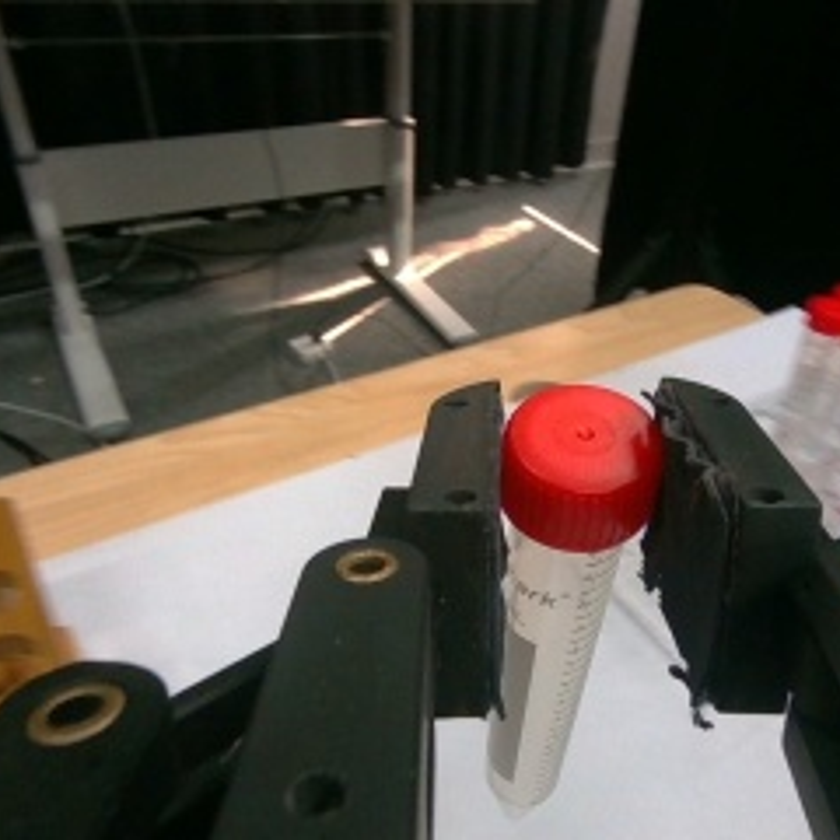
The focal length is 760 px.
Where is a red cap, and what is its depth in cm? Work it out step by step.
Position in the image: (582, 439)
Edges: (581, 386), (581, 551)
Span in pixels = 551 − 386 = 165 px
Actual span ≈ 1.9 cm
Distance from the camera = focal length × actual span ÷ span in pixels = 760 × 1.9 ÷ 165 = 8.8 cm
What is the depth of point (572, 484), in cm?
8.1
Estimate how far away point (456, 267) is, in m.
2.004
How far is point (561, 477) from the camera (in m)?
0.082
